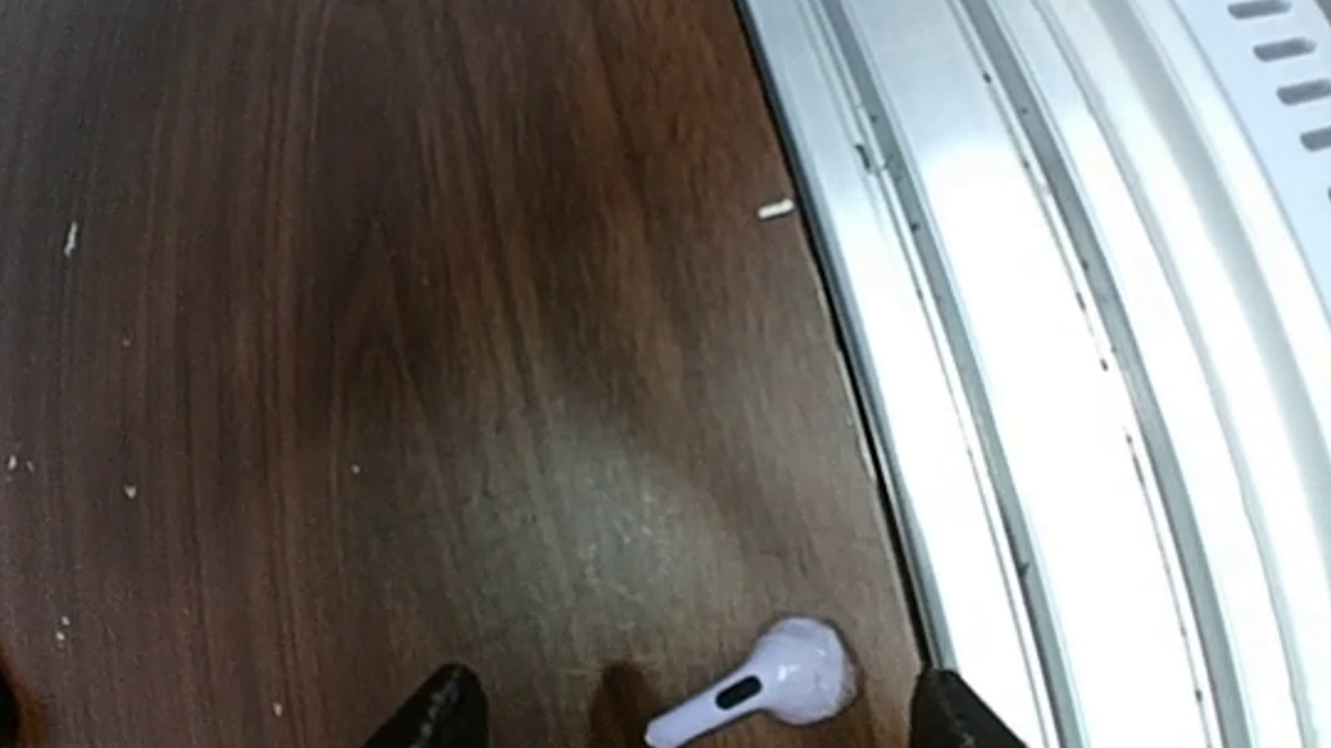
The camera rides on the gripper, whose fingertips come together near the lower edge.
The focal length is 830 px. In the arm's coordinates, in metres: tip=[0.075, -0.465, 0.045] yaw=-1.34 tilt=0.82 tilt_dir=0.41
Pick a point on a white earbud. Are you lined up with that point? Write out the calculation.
White earbud: at (796, 675)
Going straight down, the gripper lands at: (729, 689)
Error right in the image ≈ 0.011 m
Error up in the image ≈ 0.003 m
Image right, in the arm's axes = (cos(yaw), sin(yaw)) = (cos(-1.34), sin(-1.34)) = (0.229, -0.973)
Image up, in the arm's axes = (-sin(yaw), cos(yaw)) = (0.973, 0.229)
Move = error right × image right + error up × image up = 0.011 × (0.229, -0.973) + 0.003 × (0.973, 0.229) = (0.005, -0.010) m
Goal = tip + move = (0.075, -0.465) + (0.005, -0.010) = (0.080, -0.475) m
Length of the move = √(0.005² + (-0.010)²) = 0.011 m
Lined up (within 0.02 m)? 0.011 < 0.02, so yes
